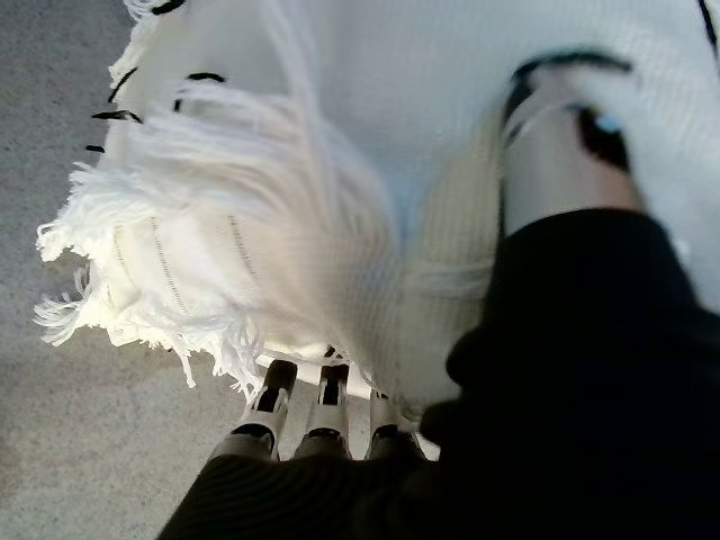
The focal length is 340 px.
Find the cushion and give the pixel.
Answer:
(327, 135)

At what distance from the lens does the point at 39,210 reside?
23.8 centimetres
